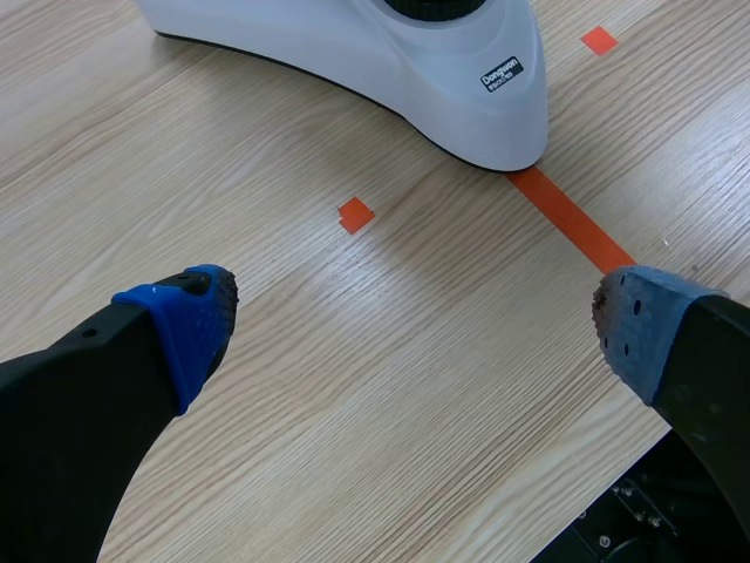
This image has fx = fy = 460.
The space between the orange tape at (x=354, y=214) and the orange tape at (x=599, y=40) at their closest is 19.7 centimetres.
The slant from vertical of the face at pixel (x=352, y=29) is 44 deg.
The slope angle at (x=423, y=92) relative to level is 76 deg.
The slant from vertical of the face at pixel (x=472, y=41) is 57 deg.
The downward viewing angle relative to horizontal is 71 deg.
